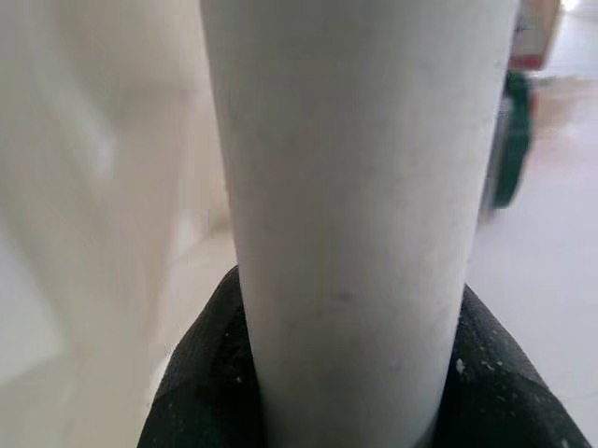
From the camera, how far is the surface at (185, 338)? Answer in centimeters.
It's roughly 6.8 centimeters from the lens.

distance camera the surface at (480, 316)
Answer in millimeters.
66 millimeters from the camera.

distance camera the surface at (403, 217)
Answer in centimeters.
Approximately 5.0 centimeters.

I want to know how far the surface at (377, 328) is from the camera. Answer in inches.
I'd estimate 2.0 inches.

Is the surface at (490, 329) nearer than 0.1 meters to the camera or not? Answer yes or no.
Yes.

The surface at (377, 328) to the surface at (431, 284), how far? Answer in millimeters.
It's about 9 millimeters.

